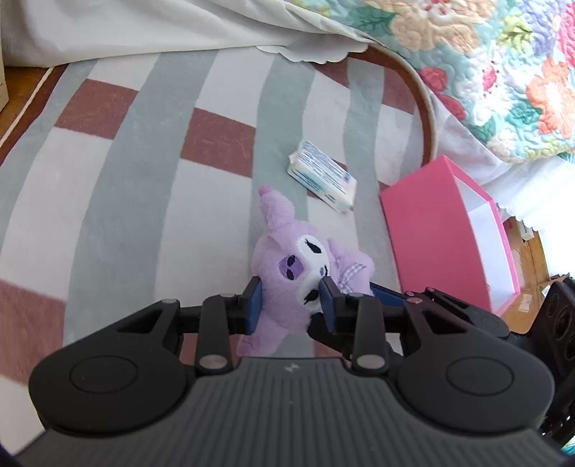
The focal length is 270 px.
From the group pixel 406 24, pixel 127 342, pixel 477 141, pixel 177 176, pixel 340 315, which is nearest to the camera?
pixel 127 342

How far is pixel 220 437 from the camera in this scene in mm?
38

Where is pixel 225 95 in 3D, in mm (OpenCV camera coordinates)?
(-73, -141, 273)

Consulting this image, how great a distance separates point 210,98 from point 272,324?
9.24 inches

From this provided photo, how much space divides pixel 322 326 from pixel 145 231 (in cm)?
14.0

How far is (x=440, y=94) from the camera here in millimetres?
310

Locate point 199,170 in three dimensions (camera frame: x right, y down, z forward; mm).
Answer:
(-80, -44, 224)

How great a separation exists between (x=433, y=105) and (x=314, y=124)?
18.3 centimetres

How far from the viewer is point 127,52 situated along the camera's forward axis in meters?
0.205

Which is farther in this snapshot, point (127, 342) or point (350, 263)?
point (350, 263)

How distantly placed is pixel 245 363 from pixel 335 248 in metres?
0.123

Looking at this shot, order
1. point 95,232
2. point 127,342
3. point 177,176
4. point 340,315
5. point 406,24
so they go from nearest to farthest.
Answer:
point 127,342
point 340,315
point 95,232
point 177,176
point 406,24

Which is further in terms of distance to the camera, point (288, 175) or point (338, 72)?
point (338, 72)

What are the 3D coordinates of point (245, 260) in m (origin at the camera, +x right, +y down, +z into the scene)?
(-0.037, 0.033, 0.216)

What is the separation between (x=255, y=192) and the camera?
0.248m

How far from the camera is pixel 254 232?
0.231 metres

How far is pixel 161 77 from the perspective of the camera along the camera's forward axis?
0.233m

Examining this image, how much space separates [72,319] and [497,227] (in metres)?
0.634

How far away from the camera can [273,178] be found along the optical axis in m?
0.267

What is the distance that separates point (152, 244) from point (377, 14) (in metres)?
0.340

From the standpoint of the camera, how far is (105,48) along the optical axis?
0.184 meters

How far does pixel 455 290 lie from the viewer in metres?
0.246

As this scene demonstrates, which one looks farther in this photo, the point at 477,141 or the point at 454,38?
the point at 477,141
